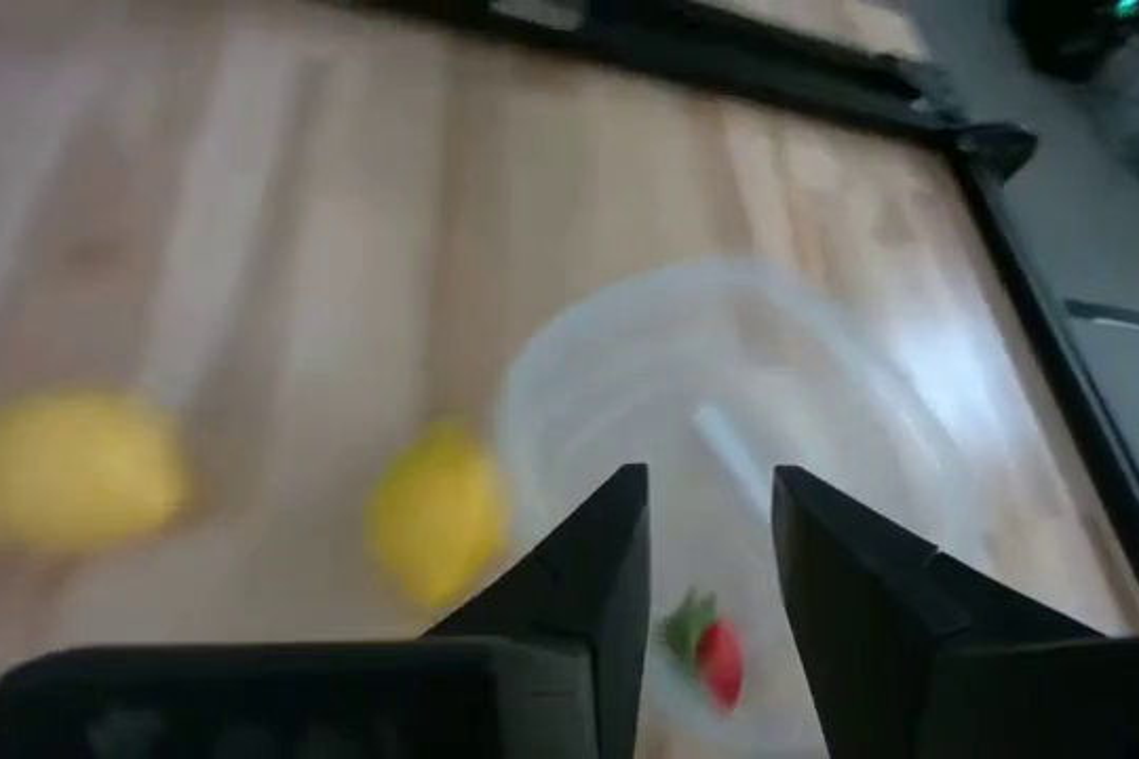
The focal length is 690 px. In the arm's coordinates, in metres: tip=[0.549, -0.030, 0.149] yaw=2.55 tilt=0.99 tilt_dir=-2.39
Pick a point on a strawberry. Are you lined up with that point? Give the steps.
Strawberry: pixel (713, 660)
Where the gripper would land, going straight down: (541, 671)
Gap right in the image ≈ 0.051 m
Gap up in the image ≈ 0.002 m
Image right, in the arm's axes = (cos(yaw), sin(yaw)) = (cos(2.55), sin(2.55)) = (-0.830, 0.558)
Image up, in the arm's axes = (-sin(yaw), cos(yaw)) = (-0.558, -0.830)
Move = gap right · image right + gap up · image up = 0.051 · (-0.830, 0.558) + 0.002 · (-0.558, -0.830) = (-0.043, 0.027) m
New position = tip + move = (0.549, -0.030) + (-0.043, 0.027) = (0.506, -0.003) m
Distance to move = √((-0.043)² + 0.027²) = 0.051 m
Lined up (within 0.02 m)? 0.051 ≥ 0.02, so no
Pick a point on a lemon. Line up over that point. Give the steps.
Lemon: pixel (76, 469)
Where the gripper would land, going straight down: (541, 671)
Gap right in the image ≈ -0.134 m
Gap up in the image ≈ 0.033 m
Image right, in the arm's axes = (cos(yaw), sin(yaw)) = (cos(2.55), sin(2.55)) = (-0.830, 0.558)
Image up, in the arm's axes = (-sin(yaw), cos(yaw)) = (-0.558, -0.830)
Move = gap right · image right + gap up · image up = -0.134 · (-0.830, 0.558) + 0.033 · (-0.558, -0.830) = (0.093, -0.102) m
New position = tip + move = (0.549, -0.030) + (0.093, -0.102) = (0.642, -0.132) m
Distance to move = √(0.093² + (-0.102)²) = 0.138 m
Lined up before moving (within 0.02 m)? 0.138 ≥ 0.02, so no
